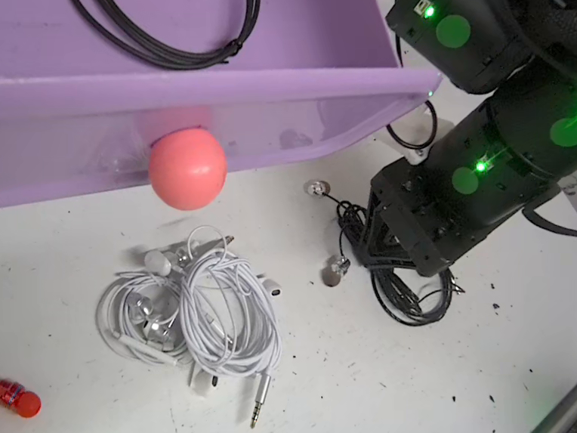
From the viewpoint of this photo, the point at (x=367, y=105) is 182 mm away.
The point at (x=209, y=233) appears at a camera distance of 349 mm.
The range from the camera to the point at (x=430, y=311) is 432 mm.
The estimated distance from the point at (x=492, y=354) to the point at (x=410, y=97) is 330 mm.
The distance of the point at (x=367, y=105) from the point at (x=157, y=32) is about 85 mm.
